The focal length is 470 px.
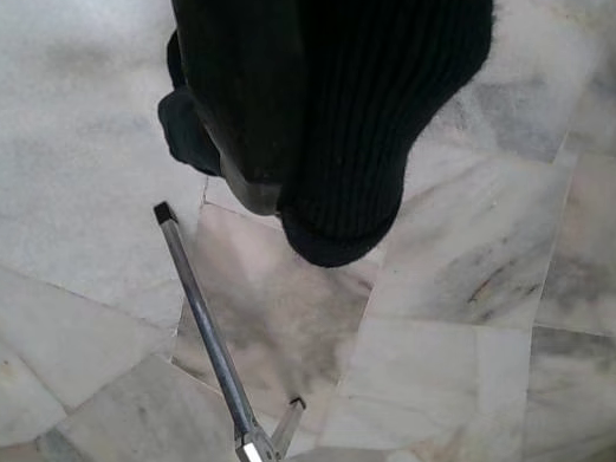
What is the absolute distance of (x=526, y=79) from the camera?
735 millimetres

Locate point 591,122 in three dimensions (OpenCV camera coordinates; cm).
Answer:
(45.7, -17.5, 78.9)

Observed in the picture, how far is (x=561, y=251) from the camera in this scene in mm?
869

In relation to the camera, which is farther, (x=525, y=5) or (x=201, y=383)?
(x=201, y=383)

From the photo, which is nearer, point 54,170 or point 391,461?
point 54,170

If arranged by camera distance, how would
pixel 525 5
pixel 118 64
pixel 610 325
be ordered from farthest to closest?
1. pixel 610 325
2. pixel 525 5
3. pixel 118 64

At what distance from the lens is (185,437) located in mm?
840

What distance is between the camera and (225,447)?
2.845ft

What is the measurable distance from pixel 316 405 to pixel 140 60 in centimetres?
65.2

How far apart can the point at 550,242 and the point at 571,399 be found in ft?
1.27

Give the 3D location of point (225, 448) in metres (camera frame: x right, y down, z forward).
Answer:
(-0.155, 0.410, 0.867)

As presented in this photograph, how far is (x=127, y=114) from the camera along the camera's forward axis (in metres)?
0.63

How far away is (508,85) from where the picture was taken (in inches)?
28.80

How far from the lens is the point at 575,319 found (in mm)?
931

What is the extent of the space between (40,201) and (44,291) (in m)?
0.14

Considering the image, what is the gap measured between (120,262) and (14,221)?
6.08 inches

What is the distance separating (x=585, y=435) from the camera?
41.54 inches

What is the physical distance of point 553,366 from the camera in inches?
37.88

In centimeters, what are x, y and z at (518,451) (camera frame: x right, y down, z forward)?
(45.9, 48.2, 103.0)

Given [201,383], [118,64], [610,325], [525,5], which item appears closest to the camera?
[118,64]

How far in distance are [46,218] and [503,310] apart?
78.6cm

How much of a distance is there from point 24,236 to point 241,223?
0.31 metres

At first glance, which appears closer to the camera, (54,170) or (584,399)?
(54,170)
